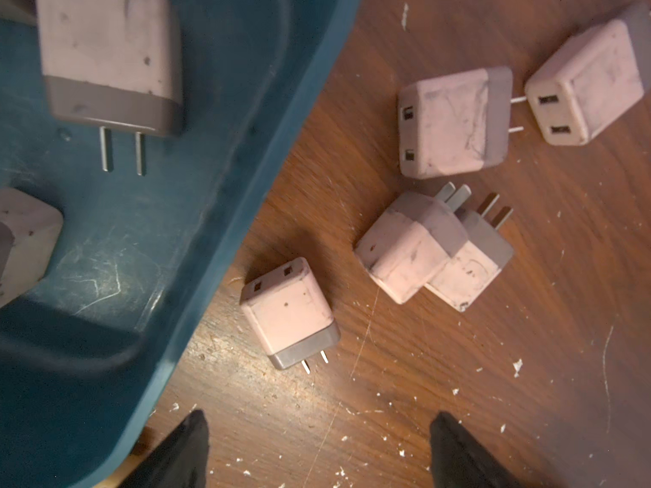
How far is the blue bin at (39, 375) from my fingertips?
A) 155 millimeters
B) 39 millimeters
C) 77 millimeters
A)
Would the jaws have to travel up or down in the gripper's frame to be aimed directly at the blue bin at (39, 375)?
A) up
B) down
B)
